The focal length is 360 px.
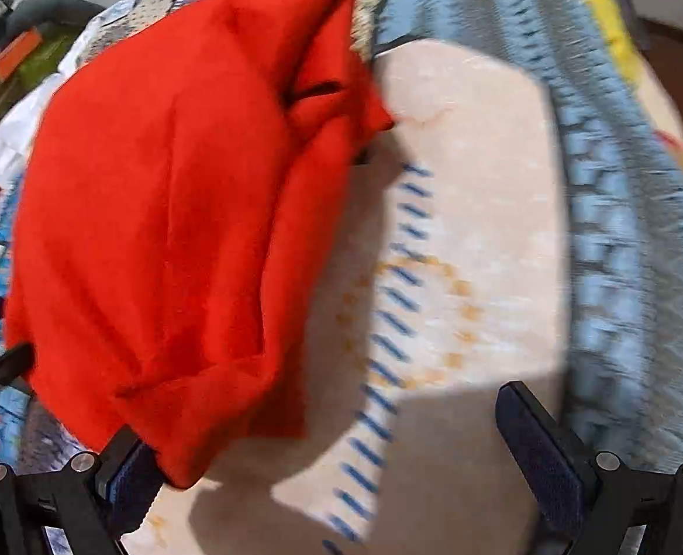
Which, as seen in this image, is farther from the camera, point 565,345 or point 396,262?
point 396,262

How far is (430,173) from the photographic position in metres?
0.15

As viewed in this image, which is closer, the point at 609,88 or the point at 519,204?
the point at 519,204

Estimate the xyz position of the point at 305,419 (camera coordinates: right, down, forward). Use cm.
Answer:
(-1.3, 5.2, 12.4)

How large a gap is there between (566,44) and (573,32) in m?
0.02

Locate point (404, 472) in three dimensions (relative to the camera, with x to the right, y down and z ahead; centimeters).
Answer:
(2.1, 6.7, 11.0)

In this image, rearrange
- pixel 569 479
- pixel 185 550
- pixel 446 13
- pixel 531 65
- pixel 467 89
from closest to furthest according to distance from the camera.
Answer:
pixel 569 479, pixel 185 550, pixel 467 89, pixel 531 65, pixel 446 13

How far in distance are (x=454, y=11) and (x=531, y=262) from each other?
22.1 centimetres

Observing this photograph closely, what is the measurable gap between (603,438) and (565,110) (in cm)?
13.9

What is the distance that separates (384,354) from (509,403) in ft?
0.17

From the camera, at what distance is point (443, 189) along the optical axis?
14.8 cm

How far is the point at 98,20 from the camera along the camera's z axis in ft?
1.61

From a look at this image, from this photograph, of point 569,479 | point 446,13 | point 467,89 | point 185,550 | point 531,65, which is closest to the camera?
point 569,479

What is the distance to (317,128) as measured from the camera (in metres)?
0.12

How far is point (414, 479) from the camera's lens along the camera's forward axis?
108 mm

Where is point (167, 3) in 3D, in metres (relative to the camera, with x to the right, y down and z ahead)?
(-0.282, -0.442, 0.402)

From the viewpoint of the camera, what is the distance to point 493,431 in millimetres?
108

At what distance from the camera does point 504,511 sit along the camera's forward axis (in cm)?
9.4

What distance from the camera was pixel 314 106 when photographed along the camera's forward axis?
12.3 cm

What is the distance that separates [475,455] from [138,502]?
4.10 inches

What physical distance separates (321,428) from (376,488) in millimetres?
30

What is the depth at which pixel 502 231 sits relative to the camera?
0.429 feet

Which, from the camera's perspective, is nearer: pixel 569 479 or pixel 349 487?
pixel 569 479
